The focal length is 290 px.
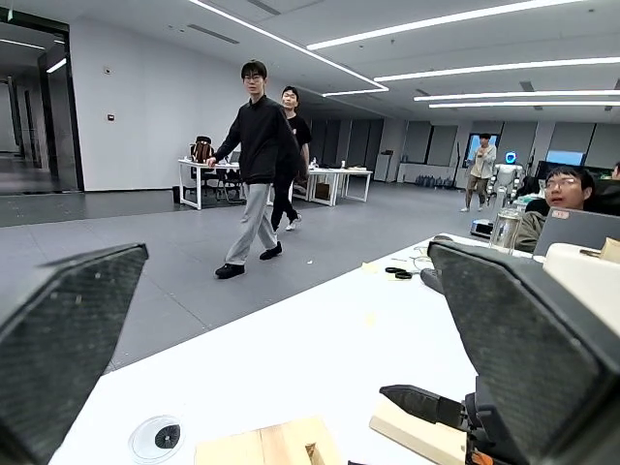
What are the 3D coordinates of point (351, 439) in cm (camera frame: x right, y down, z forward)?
(5.6, 24.1, 35.9)

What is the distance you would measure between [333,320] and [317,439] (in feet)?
0.971

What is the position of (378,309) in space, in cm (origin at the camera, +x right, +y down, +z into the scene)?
(17.0, 15.6, 68.3)

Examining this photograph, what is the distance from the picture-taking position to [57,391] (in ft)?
0.229

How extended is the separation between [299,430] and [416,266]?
0.755 meters

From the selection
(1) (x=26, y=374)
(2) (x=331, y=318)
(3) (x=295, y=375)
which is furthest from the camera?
(2) (x=331, y=318)

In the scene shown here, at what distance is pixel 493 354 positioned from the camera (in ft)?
0.246

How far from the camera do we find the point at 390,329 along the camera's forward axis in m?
0.607

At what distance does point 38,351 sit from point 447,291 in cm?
10.9

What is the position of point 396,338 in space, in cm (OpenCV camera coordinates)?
(18.1, 19.0, 57.8)

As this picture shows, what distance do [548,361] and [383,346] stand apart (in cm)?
52.4

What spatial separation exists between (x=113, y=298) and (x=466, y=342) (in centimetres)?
10.3

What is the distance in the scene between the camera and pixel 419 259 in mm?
1065

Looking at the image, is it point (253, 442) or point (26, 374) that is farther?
point (253, 442)

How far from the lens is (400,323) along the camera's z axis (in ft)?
2.086

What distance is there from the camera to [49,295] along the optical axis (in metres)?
0.066

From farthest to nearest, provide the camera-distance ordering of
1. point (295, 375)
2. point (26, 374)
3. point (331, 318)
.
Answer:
point (331, 318), point (295, 375), point (26, 374)

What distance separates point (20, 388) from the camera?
62 mm

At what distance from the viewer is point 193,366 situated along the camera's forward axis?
0.449 meters

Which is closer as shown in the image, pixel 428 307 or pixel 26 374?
pixel 26 374

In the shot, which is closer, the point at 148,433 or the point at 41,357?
the point at 41,357

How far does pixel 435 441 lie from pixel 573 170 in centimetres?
149.9

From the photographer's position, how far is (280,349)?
51.1cm
